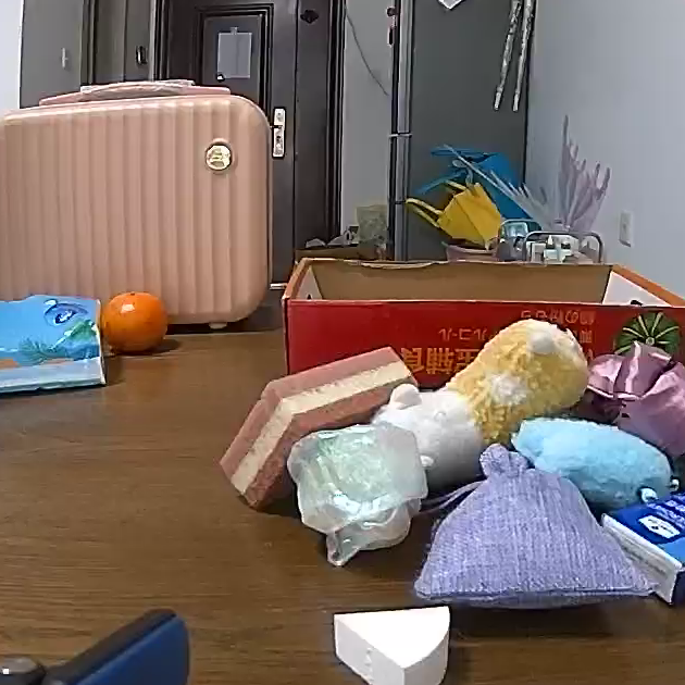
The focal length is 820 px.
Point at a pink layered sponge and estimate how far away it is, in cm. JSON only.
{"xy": [306, 415], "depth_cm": 39.7}
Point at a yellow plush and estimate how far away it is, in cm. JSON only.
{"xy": [523, 372], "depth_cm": 43.1}
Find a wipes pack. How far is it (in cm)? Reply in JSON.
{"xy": [28, 345], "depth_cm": 58.6}
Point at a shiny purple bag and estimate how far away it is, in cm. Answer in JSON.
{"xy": [648, 394], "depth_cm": 41.8}
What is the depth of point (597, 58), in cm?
241.5
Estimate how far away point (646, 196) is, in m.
2.08
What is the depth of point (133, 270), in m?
0.77
